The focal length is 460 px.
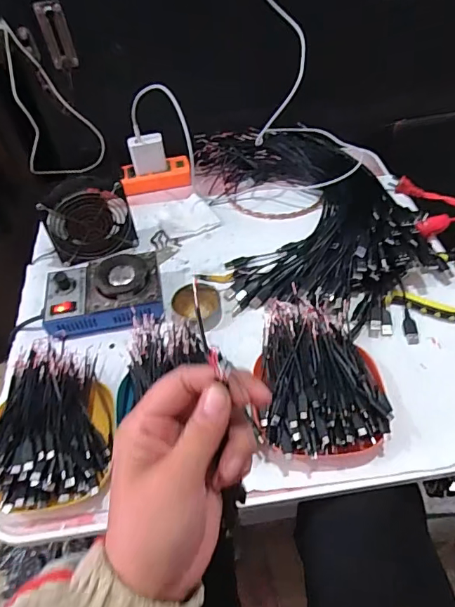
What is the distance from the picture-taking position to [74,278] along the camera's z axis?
60.2 centimetres

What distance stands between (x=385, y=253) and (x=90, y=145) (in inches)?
19.10

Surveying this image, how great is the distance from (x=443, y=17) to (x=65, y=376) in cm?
73.5

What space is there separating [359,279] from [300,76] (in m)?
0.29

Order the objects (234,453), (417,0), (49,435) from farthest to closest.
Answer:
(417,0) > (49,435) > (234,453)

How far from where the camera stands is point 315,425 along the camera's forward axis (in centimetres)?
44.1

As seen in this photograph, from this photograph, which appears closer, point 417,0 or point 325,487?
point 325,487

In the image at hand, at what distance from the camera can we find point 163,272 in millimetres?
655

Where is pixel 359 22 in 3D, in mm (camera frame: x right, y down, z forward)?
(199, -425, 688)

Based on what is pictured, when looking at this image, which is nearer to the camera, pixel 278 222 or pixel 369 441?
pixel 369 441

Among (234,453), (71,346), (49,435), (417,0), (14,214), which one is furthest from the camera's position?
(14,214)

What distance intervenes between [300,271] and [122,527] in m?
0.44

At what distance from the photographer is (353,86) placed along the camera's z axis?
0.75 metres

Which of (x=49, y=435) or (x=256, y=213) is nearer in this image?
(x=49, y=435)

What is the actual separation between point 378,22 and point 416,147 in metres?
0.24

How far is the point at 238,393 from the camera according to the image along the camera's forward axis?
253 mm

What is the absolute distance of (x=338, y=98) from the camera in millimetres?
764

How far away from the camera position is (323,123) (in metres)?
0.78

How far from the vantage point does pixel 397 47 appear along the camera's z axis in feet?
2.34

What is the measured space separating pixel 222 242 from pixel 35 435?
380 mm

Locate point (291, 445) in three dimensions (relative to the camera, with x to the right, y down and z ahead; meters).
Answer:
(0.062, 0.139, 0.447)

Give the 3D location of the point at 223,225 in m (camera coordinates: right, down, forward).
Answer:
(-0.006, -0.121, 0.713)

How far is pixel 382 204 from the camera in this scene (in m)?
0.66
